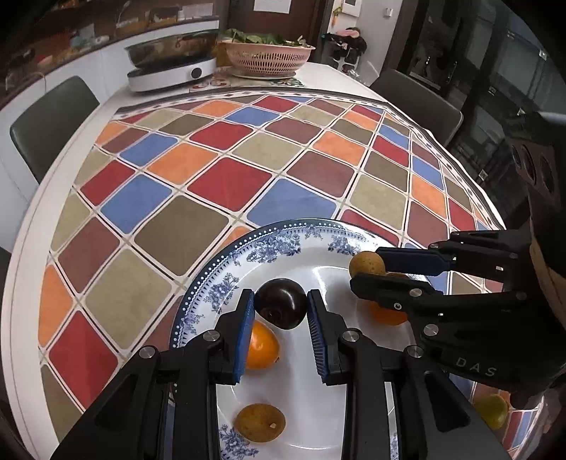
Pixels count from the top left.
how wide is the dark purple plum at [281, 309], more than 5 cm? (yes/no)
No.

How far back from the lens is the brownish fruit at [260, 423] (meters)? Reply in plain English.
Seen from the camera, the brownish fruit at [260, 423] lies at a depth of 0.087 m.

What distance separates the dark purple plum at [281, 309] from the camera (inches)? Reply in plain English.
The distance between the lens and the dark purple plum at [281, 309] is 4.2 in.

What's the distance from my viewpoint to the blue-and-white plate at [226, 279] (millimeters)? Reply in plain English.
In camera coordinates, the blue-and-white plate at [226, 279] has a depth of 149 mm.

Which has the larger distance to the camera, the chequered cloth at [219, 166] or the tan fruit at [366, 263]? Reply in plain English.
Between the chequered cloth at [219, 166] and the tan fruit at [366, 263], the more distant from the lens is the chequered cloth.

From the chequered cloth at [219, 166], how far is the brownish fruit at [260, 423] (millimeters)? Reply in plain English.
The Euclidean distance from the chequered cloth at [219, 166] to the brownish fruit at [260, 423] measures 240 mm.

